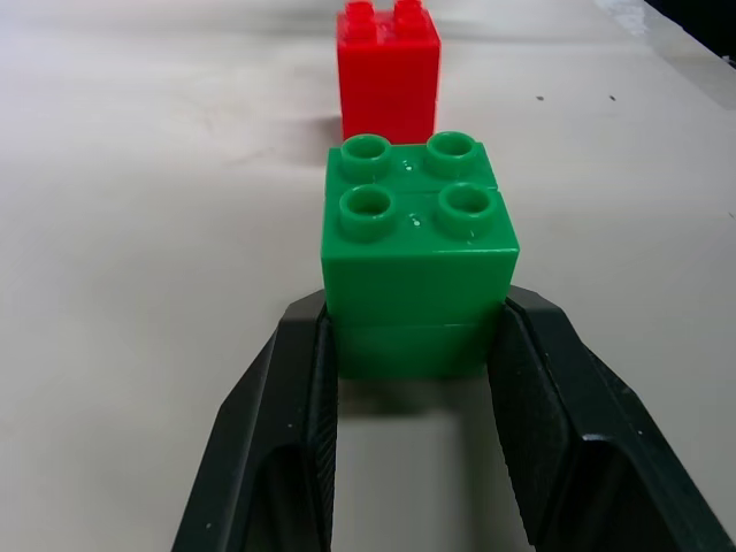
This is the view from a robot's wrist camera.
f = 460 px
1. Let me know the depth of the spot at <416, 259>. Answer in a sentence.
The depth at the spot at <416, 259> is 73mm.
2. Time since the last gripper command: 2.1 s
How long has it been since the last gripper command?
2.1 seconds
3. Camera distance of the point at <265, 354>? Answer in a sentence.
The point at <265, 354> is at a depth of 77mm.
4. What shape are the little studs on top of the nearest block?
Short, hollow round cylinders
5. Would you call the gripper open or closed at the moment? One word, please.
Open
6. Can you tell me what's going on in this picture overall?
A black two-fingered gripper has a green toy building block between its fingers, with the block's studs facing up. Behind it, a red block of a similar kind sits on a pale surface with a few small dark specks.
7. what's the gap in depth from the point at <339, 322> to the point at <359, 60>
Answer in a sentence.
The distance from the camera to the point at <359, 60> exceeds that to the point at <339, 322> by 48mm.
8. So how far away from us is the point at <445, 216> in this picture? Answer in a sentence.
The camera sees the point at <445, 216> at a depth of 75mm.
